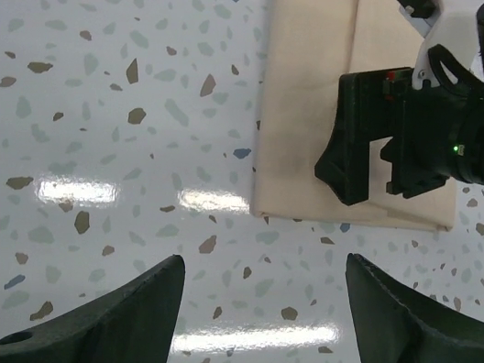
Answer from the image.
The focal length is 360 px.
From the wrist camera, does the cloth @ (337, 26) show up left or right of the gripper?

Right

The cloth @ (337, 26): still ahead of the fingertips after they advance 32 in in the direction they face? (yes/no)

No

